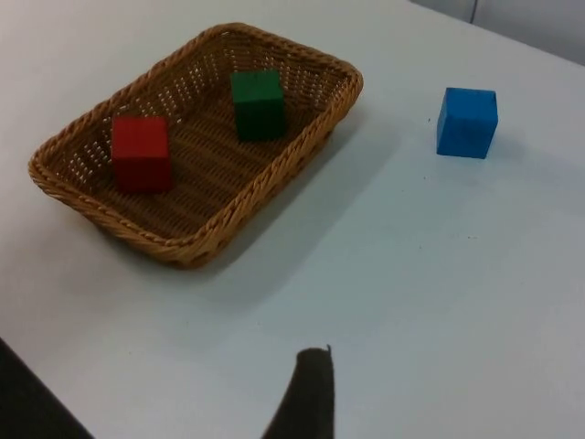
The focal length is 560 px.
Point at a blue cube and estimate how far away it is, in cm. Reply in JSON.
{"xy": [468, 118], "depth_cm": 53.9}
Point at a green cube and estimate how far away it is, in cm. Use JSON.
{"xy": [257, 91], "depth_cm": 54.9}
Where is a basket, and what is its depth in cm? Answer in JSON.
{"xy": [226, 177], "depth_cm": 54.5}
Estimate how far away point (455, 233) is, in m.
0.509
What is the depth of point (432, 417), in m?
0.398
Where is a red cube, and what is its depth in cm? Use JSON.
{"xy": [141, 157], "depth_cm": 49.1}
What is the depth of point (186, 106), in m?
0.604
